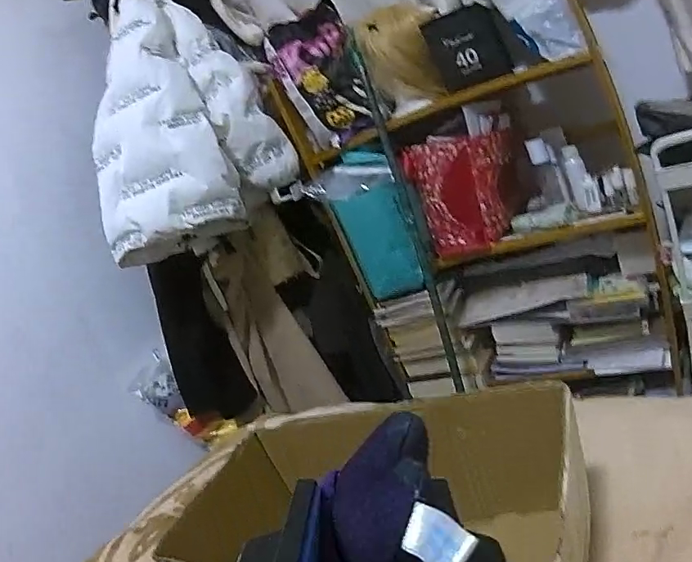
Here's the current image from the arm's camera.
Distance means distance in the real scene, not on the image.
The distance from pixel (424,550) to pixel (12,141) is 156 centimetres.
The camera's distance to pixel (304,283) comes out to 135 centimetres.
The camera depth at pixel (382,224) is 109 centimetres.
